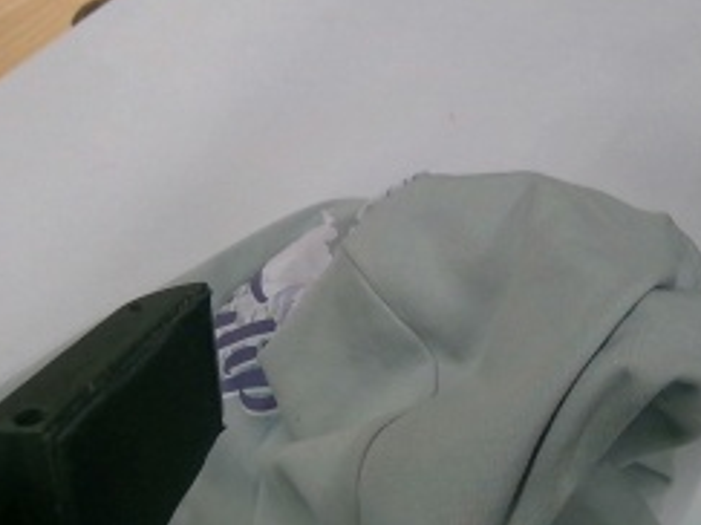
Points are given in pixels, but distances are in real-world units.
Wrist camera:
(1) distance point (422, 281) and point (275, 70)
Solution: 21.4 cm
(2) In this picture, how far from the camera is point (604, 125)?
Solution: 32.5 cm
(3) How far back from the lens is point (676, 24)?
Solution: 35.8 cm
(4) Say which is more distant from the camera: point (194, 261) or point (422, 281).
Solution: point (194, 261)
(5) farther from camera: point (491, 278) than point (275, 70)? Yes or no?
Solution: no
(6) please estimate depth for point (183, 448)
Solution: 8.5 cm
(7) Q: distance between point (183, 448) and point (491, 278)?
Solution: 11.8 cm
